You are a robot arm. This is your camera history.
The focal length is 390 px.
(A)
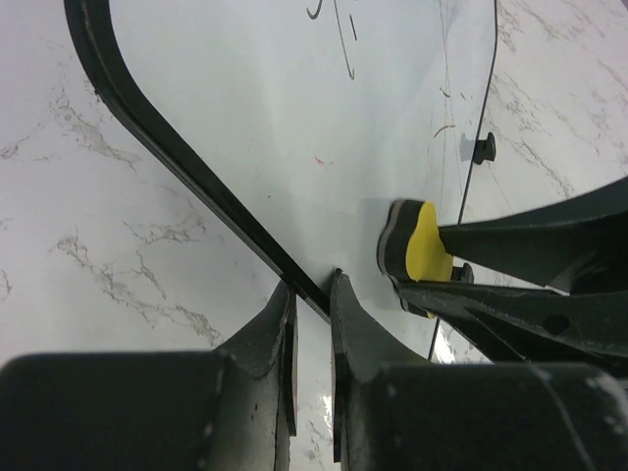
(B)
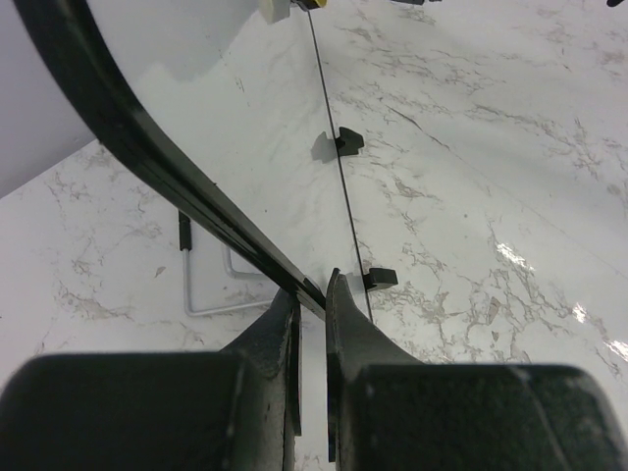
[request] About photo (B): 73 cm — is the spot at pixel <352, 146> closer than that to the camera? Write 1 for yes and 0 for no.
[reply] 1
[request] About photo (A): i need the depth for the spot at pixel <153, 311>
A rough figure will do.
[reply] 25 cm
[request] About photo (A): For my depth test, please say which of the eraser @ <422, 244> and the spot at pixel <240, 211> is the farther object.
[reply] the eraser @ <422, 244>
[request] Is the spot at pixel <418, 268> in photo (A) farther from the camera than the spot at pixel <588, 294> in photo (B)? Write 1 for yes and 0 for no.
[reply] 0
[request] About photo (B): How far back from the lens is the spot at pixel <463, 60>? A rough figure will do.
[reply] 46 cm
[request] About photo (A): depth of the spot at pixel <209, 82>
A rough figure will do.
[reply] 9 cm
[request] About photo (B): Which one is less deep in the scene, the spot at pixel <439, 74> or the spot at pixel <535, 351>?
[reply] the spot at pixel <535, 351>
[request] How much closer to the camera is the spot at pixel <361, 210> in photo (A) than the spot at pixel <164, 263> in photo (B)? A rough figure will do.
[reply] 18 cm
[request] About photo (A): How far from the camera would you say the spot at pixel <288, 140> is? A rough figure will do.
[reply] 11 cm
